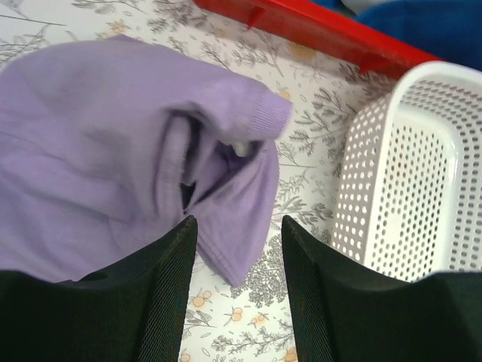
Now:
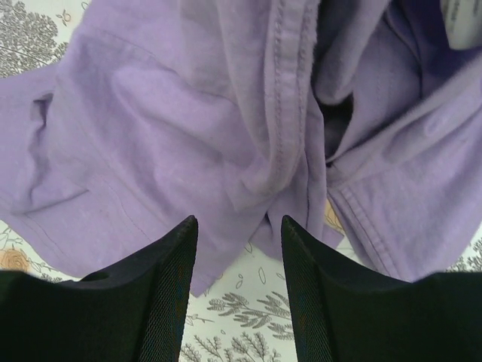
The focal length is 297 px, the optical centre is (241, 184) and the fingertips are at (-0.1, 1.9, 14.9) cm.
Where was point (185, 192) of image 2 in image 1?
[76, 249]
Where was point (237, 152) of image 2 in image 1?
[124, 214]
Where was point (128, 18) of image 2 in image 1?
[13, 118]
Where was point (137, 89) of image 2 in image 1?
[26, 174]
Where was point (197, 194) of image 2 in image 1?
[87, 248]
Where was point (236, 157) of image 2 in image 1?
[122, 218]
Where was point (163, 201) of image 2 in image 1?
[56, 260]
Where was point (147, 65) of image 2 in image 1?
[33, 153]
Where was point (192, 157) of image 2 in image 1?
[79, 220]
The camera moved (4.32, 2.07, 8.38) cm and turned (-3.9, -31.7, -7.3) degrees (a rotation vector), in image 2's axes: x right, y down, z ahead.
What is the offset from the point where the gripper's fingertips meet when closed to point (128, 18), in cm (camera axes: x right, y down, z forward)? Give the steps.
Same point in image 1: (13, 118)
Lens distortion: small
With the camera's turn undone = (13, 118) rotated by (3.9, 31.7, 7.3) degrees = (218, 98)
Disparity in x = 218 - 128 = 90 px
Pixels from centre = 218 - 241 = -23 px
Depth = (focal length * move right - pixels from centre * move ahead) / disparity = (297 * 4.32 - (-23) * 8.38) / 90 = (1283.04 - (-192.74)) / 90 = 1475.78 / 90 = 16.4 cm
Right of the camera = (x - centre x) * depth / focal length = (128 - 241) * 16.4 / 297 = -6.2 cm
Down from the camera = (y - centre y) * depth / focal length = (18 - 184) * 16.4 / 297 = -9.2 cm
Offset = (right, down, depth) - fingertips = (-6.2, -9.2, 16.4) - (-0.1, 1.9, 14.9) = (-6.1, -11.1, 1.5) cm
Between the fingers? no
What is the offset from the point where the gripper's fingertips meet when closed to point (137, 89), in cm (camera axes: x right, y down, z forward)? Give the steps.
Same point in image 1: (26, 174)
Lens distortion: small
With the camera's turn undone = (26, 174) rotated by (3.9, 31.7, 7.3) degrees = (222, 144)
Disparity in x = 222 - 137 = 85 px
Pixels from centre = 222 - 241 = -19 px
Depth = (focal length * move right - pixels from centre * move ahead) / disparity = (297 * 4.32 - (-19) * 8.38) / 85 = (1283.04 - (-159.22)) / 85 = 1442.26 / 85 = 17.0 cm
Right of the camera = (x - centre x) * depth / focal length = (137 - 241) * 17.0 / 297 = -6.0 cm
Down from the camera = (y - centre y) * depth / focal length = (89 - 184) * 17.0 / 297 = -5.4 cm
Offset = (right, down, depth) - fingertips = (-6.0, -5.4, 17.0) - (-0.1, 1.9, 14.9) = (-5.9, -7.3, 2.1) cm
Between the fingers? no
